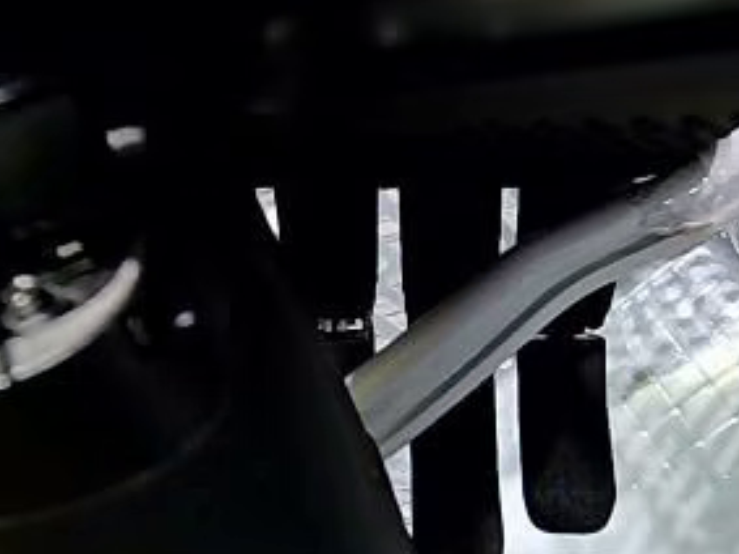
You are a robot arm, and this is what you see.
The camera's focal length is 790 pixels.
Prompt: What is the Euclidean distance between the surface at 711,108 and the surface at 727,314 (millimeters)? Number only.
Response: 377

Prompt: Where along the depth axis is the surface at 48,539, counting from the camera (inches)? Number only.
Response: 2.4

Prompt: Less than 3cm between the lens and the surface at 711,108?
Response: No.

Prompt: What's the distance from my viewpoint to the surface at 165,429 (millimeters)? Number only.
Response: 60

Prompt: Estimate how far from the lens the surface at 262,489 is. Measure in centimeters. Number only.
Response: 6.6

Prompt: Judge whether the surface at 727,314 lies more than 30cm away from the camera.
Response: Yes.

